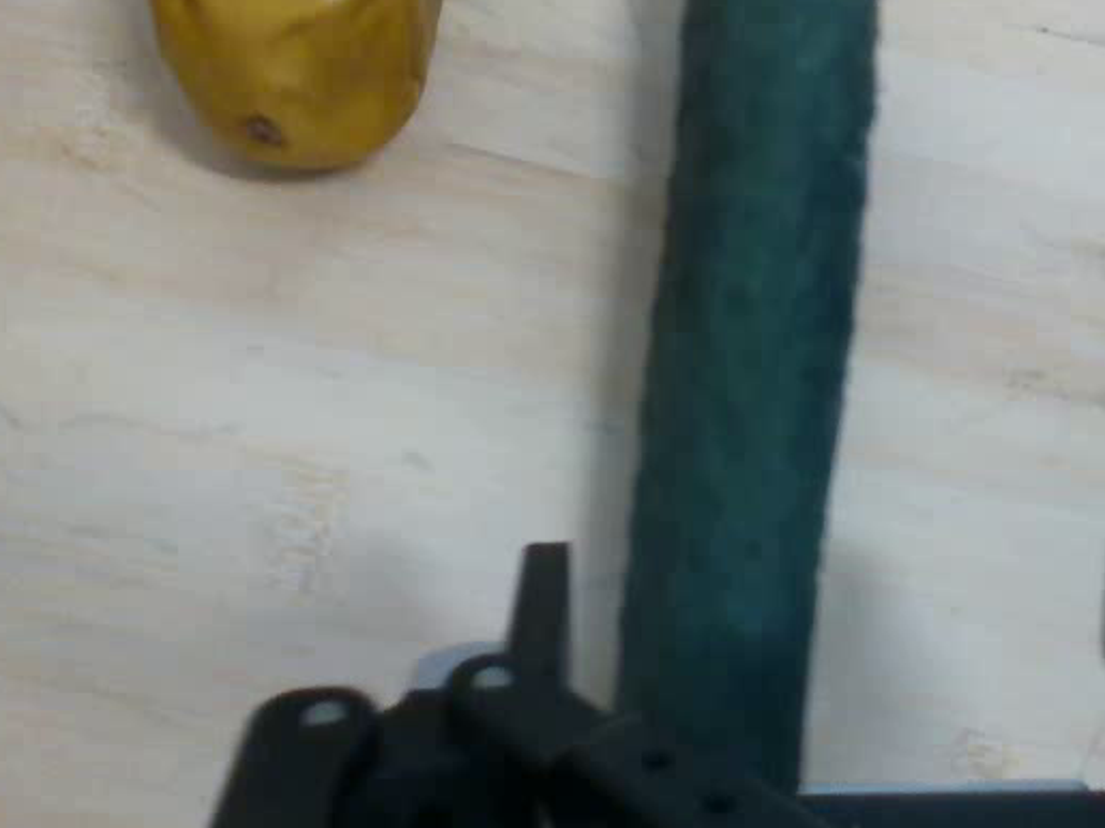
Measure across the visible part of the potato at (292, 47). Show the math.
True size ≈ 4.9 cm
Edges: (159, 47), (432, 47)
Size in the image = 432 − 159 = 273 px
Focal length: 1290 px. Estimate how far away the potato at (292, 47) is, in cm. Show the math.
Depth = focal length × true size ÷ size in the image = 1290 × 4.9 ÷ 273 = 23.2 cm
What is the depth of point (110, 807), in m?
0.225
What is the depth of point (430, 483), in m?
0.249
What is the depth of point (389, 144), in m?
0.266
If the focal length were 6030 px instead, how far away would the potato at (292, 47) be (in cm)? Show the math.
Depth = focal length × true size ÷ size in the image = 6030 × 4.9 ÷ 273 = 108.2 cm
